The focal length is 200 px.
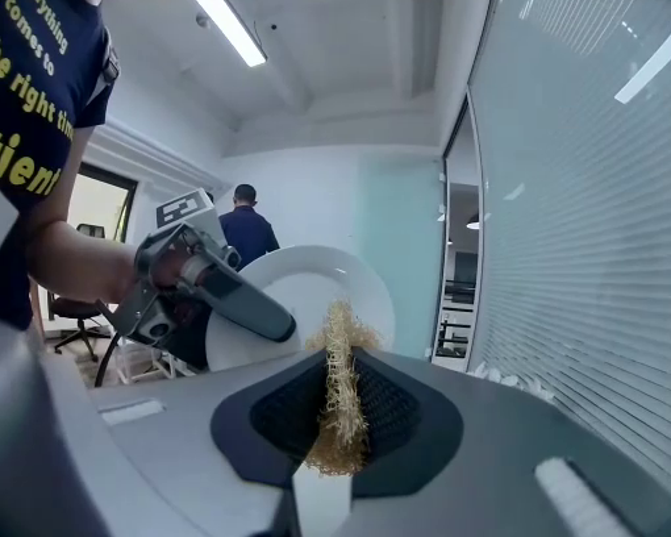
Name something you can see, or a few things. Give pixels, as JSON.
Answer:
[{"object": "plate", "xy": [309, 294]}, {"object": "scrubber", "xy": [341, 391]}]

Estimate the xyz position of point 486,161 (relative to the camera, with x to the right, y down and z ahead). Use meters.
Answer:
(0.775, -0.540, 0.773)

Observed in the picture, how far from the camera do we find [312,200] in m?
2.141

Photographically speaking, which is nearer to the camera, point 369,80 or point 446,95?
point 446,95

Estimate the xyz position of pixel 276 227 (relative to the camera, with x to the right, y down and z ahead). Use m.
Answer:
(-0.695, -0.482, 2.265)

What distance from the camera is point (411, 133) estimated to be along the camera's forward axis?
1.928 m

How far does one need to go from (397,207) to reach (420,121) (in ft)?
4.042

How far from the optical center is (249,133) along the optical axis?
2563mm

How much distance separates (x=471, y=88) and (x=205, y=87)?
3.261 metres

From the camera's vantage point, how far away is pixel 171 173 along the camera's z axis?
6.427 feet

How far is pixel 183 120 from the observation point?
6.105ft

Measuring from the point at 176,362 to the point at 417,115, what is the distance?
3.622 m

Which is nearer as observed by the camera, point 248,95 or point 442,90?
point 442,90

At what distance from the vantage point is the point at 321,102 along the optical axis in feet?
7.392

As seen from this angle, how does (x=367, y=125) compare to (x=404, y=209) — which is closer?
(x=404, y=209)

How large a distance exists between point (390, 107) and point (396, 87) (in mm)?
282

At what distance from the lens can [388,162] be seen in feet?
6.217

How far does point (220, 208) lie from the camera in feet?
8.484
